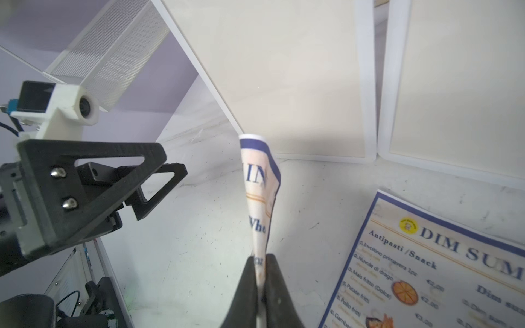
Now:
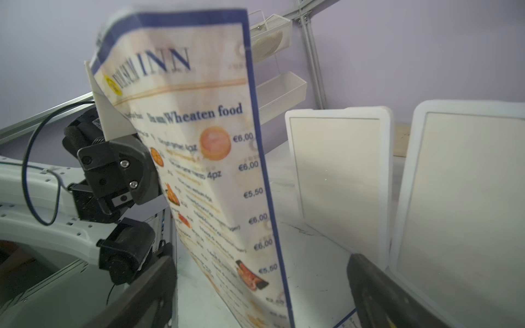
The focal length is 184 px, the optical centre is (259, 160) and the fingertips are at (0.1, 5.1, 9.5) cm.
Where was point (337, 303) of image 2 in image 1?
[338, 233]
